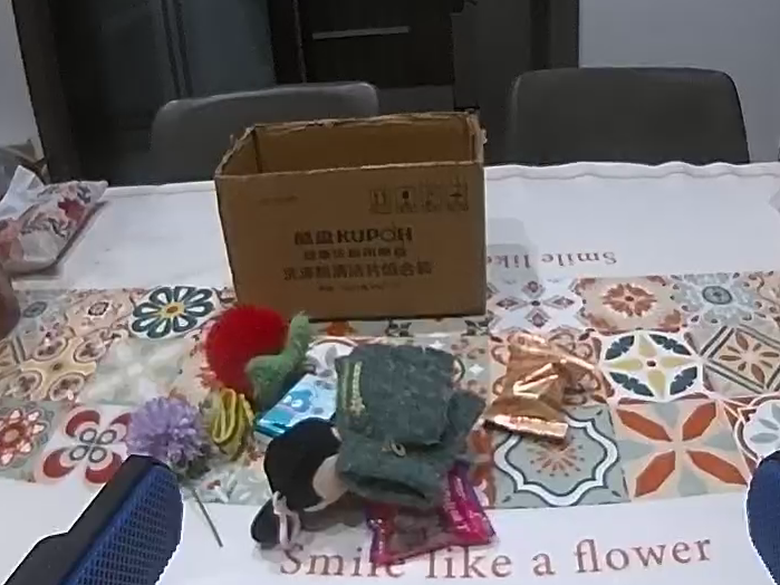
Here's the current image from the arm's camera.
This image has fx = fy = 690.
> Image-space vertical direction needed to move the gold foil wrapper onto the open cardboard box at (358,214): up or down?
up
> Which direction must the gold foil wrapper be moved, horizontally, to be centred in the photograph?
left
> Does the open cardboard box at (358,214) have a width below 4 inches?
Nope
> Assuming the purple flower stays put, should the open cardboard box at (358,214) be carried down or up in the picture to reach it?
down
